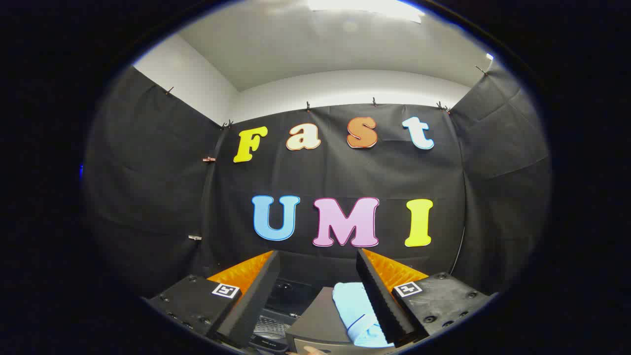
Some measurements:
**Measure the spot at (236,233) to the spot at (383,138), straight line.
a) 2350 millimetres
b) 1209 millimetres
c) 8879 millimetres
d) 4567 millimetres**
b

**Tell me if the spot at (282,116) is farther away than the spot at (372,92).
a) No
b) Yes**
a

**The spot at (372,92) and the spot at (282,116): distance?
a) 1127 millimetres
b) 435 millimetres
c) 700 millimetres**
a

